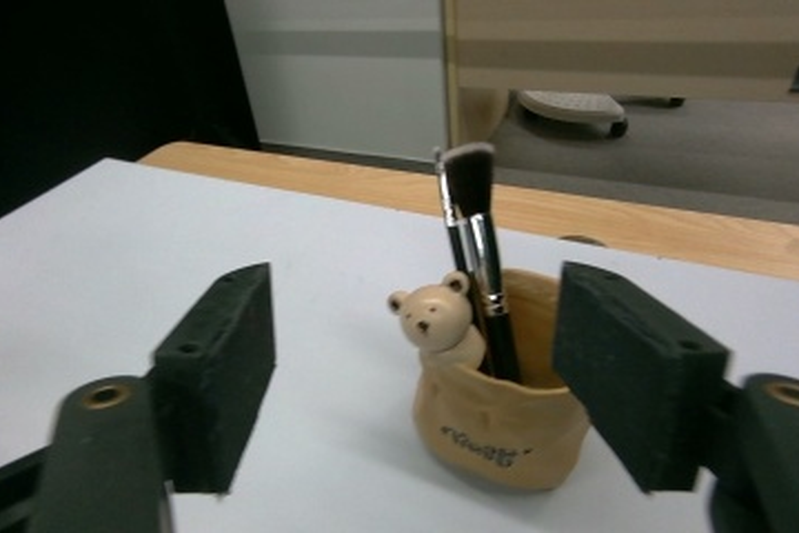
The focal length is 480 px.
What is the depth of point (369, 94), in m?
1.523
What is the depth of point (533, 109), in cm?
176.4
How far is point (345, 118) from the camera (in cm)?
162.0
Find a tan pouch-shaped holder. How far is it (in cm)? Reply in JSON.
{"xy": [504, 427], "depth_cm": 18.8}
